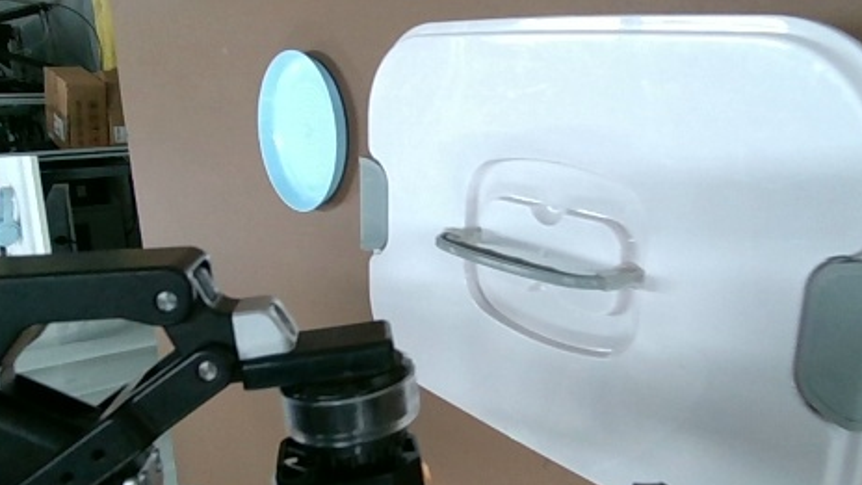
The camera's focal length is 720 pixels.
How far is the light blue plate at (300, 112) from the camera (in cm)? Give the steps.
Real size ≈ 18.3 cm
Edges: (302, 52), (302, 210)
Size in the image = 210 - 52 = 158 px
Distance from the camera = focal length × real size / size in the image = 720 × 18.3 / 158 = 83.4 cm
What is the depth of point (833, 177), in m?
0.263
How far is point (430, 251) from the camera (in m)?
0.454
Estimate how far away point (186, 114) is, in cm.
112.8
